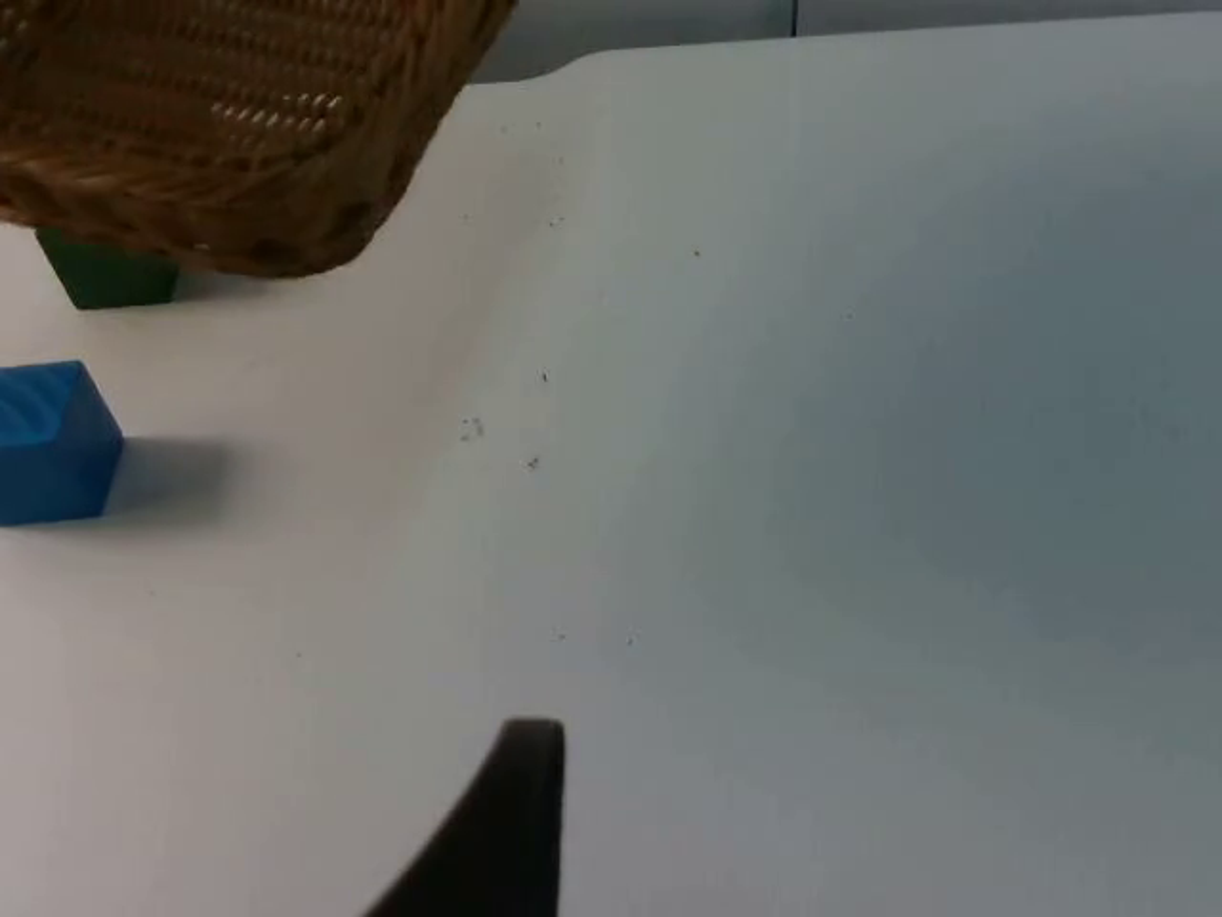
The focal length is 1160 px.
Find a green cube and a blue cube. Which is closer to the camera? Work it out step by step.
Green cube: at (105, 277), depth ≈ 60.3 cm
Blue cube: at (56, 440), depth ≈ 48.7 cm
Comparison: 48.7 < 60.3
Closer to the camera: blue cube
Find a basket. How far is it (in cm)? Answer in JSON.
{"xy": [231, 115], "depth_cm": 38.1}
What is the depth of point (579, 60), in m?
0.747
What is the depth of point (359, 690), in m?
0.454
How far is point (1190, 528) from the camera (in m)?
0.476
